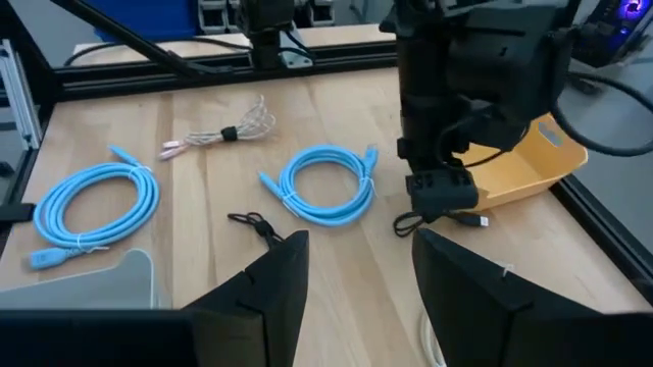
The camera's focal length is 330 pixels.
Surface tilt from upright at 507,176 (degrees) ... 89
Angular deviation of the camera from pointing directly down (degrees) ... 39
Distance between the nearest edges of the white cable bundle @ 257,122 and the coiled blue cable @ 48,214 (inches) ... 1.2
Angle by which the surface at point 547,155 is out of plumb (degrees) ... 12
